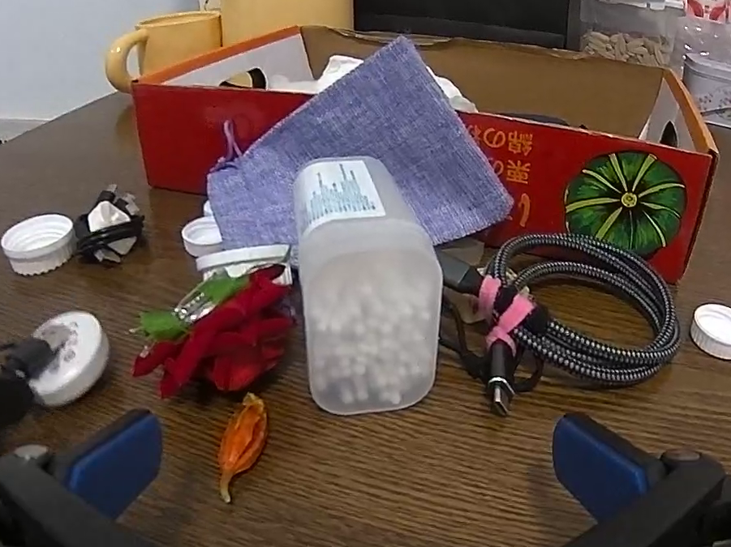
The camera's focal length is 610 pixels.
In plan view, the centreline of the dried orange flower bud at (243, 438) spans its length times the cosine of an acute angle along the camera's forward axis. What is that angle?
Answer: 17°
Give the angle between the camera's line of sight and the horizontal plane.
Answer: 31°
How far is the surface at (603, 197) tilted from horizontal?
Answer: 88°
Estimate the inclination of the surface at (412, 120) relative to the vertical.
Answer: 1°
